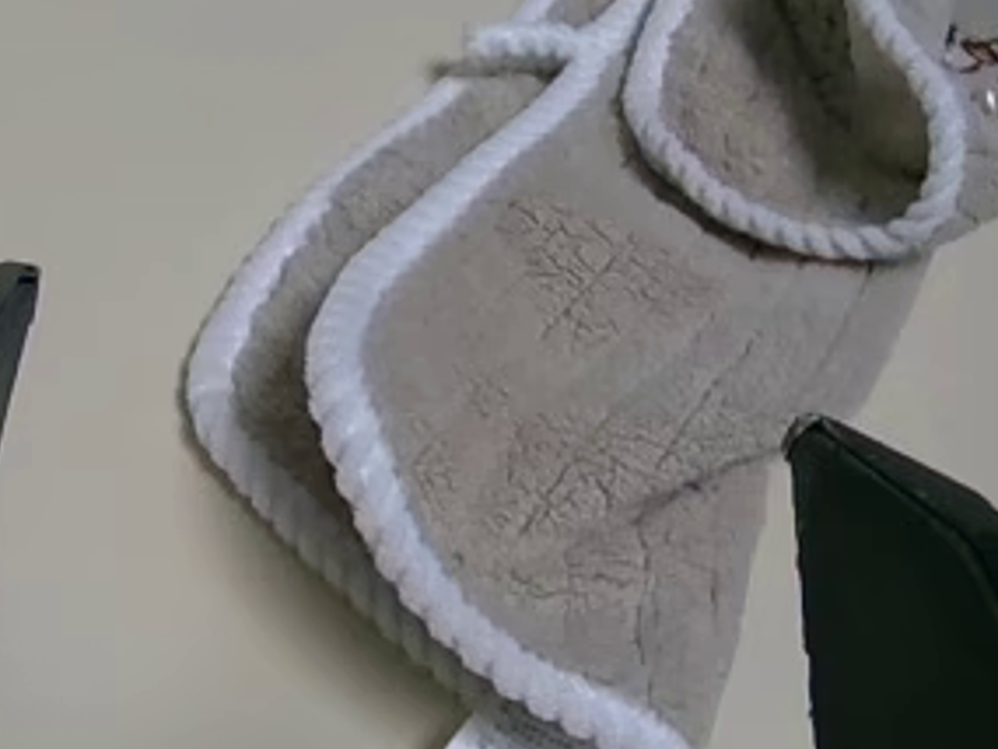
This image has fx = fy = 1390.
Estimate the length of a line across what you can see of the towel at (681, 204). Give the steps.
Real size ≈ 12.5 cm
Endpoints: (449, 73), (897, 326)
Size in pixels = √((897 - 449)² + (326 - 73)²) = 515 px
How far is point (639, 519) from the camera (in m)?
0.26
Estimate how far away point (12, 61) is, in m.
0.32
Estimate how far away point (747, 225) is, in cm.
32.4
